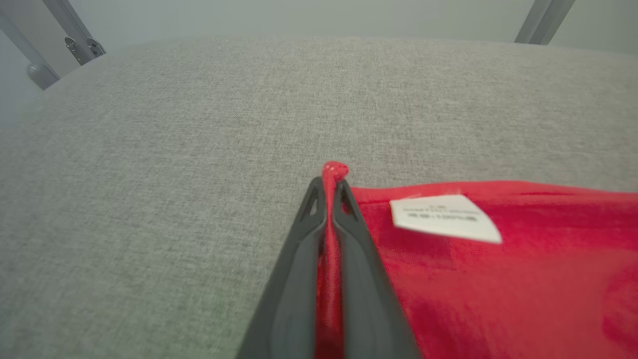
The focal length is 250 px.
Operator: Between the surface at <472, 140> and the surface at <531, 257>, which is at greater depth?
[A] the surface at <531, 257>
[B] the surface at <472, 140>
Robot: [B]
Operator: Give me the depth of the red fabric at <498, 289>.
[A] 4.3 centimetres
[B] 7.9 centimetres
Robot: [B]
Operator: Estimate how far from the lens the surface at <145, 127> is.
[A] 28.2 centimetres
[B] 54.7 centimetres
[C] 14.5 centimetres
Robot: [C]
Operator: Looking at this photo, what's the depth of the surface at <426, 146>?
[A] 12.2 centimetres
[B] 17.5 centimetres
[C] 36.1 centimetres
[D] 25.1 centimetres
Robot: [A]
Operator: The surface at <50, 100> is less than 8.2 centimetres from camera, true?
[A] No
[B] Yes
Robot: [A]
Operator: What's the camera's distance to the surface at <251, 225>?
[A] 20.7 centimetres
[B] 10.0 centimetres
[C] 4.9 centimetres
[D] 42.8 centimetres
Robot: [B]
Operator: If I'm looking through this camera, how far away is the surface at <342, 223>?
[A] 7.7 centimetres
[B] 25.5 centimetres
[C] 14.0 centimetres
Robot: [A]
